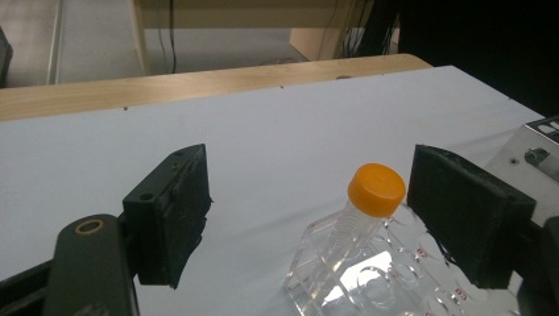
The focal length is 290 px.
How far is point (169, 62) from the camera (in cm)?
165.0
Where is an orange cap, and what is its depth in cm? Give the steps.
Position in the image: (377, 186)
Endpoints: (353, 177), (399, 203)
Apparent size = √((399 - 353)² + (203 - 177)²) = 53 px
Actual size ≈ 2.0 cm
Distance from the camera = focal length × actual size / apparent size = 290 × 2.0 / 53 = 10.9 cm
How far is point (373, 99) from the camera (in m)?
0.418
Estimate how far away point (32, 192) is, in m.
0.221
